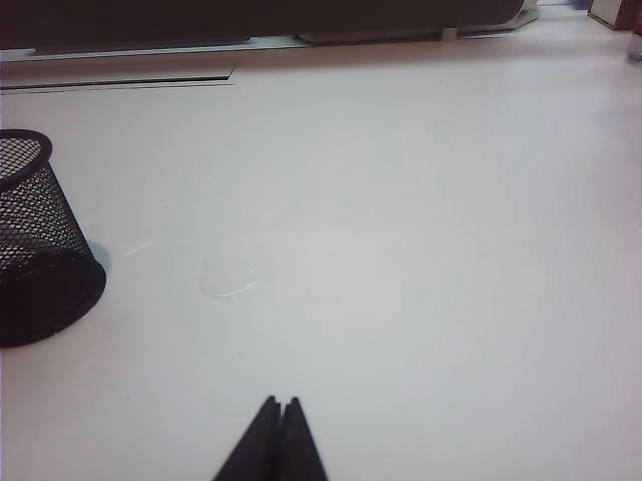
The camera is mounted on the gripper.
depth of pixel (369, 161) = 42.4 centimetres
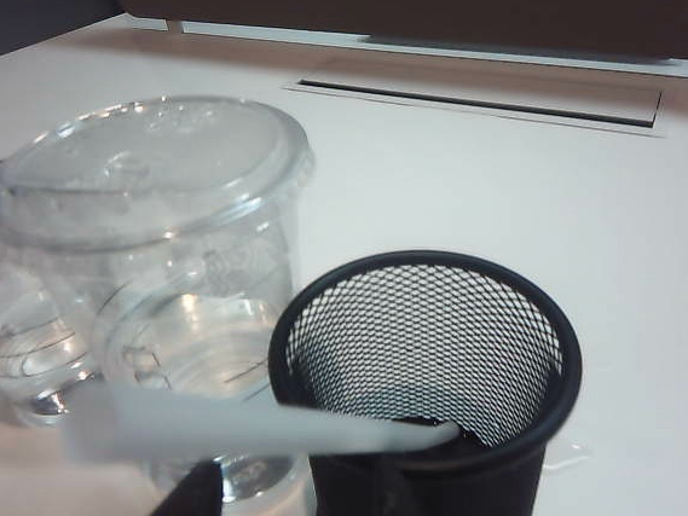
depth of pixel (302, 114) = 57.6 centimetres
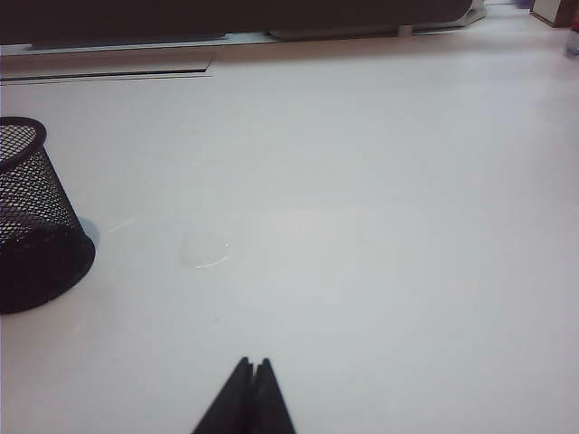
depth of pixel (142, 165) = 41.2 centimetres
